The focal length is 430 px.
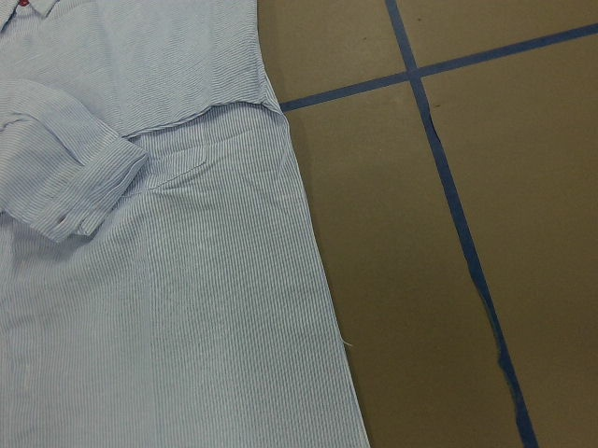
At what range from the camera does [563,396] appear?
30.4cm

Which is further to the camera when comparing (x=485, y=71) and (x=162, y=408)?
(x=485, y=71)

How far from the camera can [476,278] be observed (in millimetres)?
336

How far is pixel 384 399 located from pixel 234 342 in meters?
0.12

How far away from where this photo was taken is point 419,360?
326 millimetres

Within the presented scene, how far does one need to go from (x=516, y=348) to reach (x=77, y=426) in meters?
0.35

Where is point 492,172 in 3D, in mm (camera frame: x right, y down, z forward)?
(160, -42, 359)

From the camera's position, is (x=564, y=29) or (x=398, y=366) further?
(x=564, y=29)

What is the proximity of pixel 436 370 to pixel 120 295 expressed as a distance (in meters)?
0.27

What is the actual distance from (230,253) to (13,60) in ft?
1.14

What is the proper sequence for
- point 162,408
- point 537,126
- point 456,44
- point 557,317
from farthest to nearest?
point 456,44
point 537,126
point 162,408
point 557,317

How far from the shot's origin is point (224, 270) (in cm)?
36.7

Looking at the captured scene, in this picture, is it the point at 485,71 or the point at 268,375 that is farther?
the point at 485,71

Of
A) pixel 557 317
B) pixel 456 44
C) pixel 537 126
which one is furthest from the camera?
pixel 456 44

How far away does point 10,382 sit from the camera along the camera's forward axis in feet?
1.20

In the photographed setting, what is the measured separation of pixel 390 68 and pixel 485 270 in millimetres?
201

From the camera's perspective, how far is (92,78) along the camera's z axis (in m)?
0.45

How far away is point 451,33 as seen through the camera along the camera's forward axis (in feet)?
1.32

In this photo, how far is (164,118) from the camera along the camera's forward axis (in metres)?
0.42

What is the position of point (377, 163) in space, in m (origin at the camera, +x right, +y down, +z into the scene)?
(0.068, -0.051, 0.376)

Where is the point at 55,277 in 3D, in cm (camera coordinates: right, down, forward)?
(-21.7, 4.9, 38.3)

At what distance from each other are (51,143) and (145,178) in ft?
0.28

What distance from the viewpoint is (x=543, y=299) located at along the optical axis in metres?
0.33
